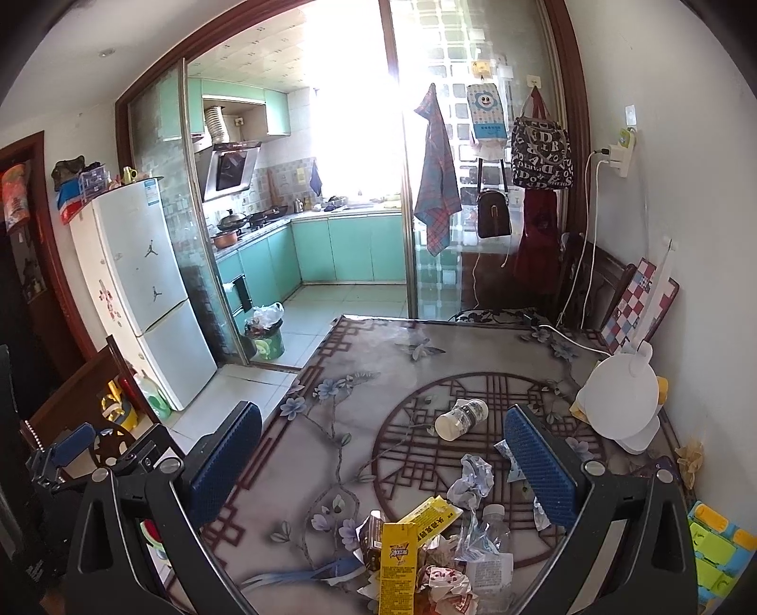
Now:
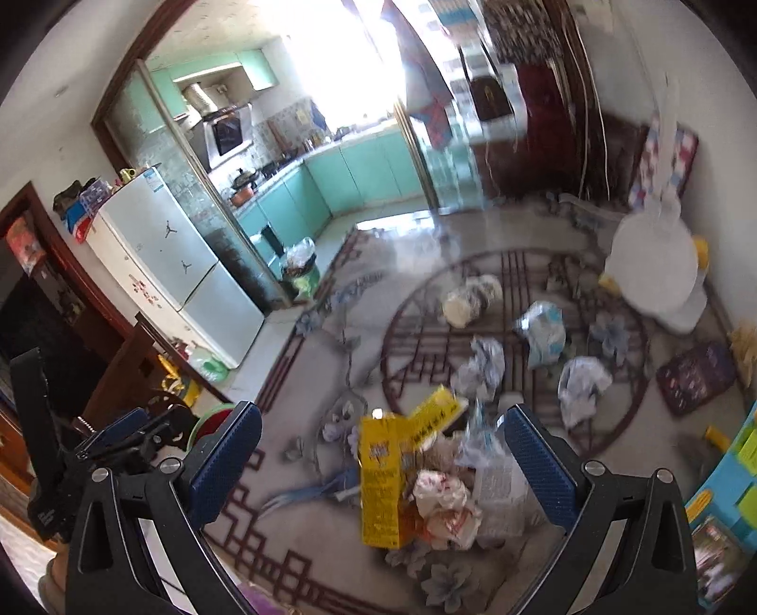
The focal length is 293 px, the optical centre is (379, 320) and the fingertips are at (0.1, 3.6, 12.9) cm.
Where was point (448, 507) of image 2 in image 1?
[457, 593]
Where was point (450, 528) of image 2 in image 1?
[459, 609]
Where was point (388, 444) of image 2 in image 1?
[408, 546]
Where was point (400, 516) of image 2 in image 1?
[413, 602]
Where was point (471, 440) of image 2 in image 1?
[472, 542]
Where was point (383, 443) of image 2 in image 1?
[403, 545]
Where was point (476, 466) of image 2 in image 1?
[472, 561]
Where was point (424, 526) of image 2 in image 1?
[431, 608]
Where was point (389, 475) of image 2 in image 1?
[407, 570]
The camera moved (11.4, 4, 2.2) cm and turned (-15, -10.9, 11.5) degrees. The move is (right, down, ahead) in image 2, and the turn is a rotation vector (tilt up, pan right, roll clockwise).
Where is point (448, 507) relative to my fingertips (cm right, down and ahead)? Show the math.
In image 1: (457, 593)
Lens distortion: too large to triangulate
Depth ≈ 21.4 cm
Right of the camera ≈ 6.1 cm
Down from the camera ≈ 16.5 cm
From the fingertips = (right, down, depth) - fingertips = (6.1, 16.5, 21.4) - (0.1, 3.6, 12.9) = (6.0, 12.9, 8.5) cm
Between the fingers? no
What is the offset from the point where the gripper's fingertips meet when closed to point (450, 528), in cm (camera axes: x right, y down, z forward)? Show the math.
In image 1: (459, 609)
Lens distortion: too large to triangulate
Depth ≈ 20.2 cm
Right of the camera ≈ 6.2 cm
Down from the camera ≈ 18.2 cm
From the fingertips = (right, down, depth) - fingertips = (6.2, 18.2, 20.2) - (0.1, 3.6, 12.9) = (6.1, 14.6, 7.3) cm
Between the fingers? no
